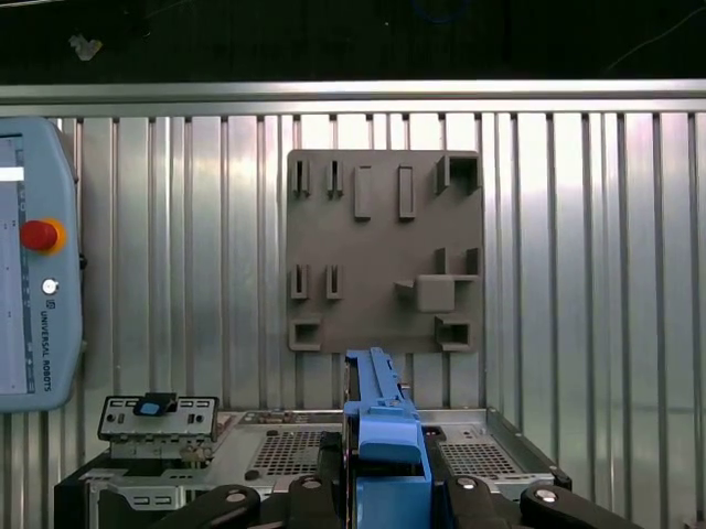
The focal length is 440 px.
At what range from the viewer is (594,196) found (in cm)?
47.8

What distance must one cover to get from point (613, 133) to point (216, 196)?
1.453ft

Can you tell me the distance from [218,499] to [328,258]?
0.370 metres

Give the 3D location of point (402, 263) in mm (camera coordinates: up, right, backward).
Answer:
(6, 52, -465)

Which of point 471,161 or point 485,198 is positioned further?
point 485,198

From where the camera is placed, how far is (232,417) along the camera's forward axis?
443 mm

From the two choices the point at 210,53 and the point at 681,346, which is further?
the point at 210,53

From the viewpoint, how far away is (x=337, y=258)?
18.24 inches

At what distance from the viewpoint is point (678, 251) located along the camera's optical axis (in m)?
0.479

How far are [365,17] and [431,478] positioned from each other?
1.433 m

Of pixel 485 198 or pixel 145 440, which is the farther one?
pixel 485 198

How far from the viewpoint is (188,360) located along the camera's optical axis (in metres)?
0.470

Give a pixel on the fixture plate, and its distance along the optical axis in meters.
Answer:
[386,248], 0.464 meters

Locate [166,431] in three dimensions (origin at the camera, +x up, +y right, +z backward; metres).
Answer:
(-0.125, -0.145, -0.335)

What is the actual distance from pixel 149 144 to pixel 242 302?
0.656 ft

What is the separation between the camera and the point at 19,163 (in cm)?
43.5

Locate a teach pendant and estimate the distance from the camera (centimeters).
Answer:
[33,276], 42.9 centimeters

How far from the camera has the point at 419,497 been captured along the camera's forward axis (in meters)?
0.113

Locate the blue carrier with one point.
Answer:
(375, 386)

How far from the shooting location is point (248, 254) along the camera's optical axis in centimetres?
47.2
